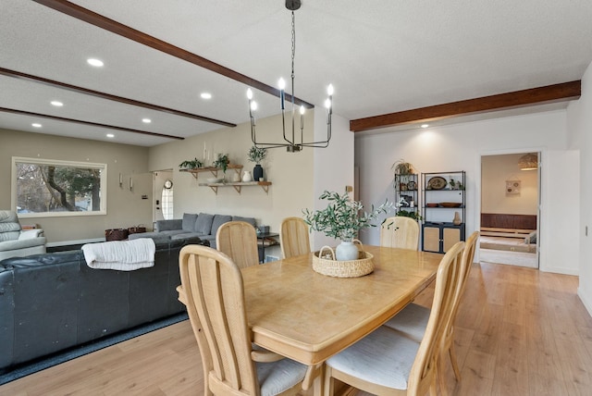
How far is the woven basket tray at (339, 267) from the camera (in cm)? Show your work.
Opposite edges: (311, 259), (374, 267)
Real size ≈ 39.3 cm
Size in the image = sqrt((374 - 311)^2 + (267 - 259)^2) = 64 px
Focal length ≈ 300 px
Distance from the camera = focal length * real size / size in the image = 300 * 39.3 / 64 = 184.2 cm
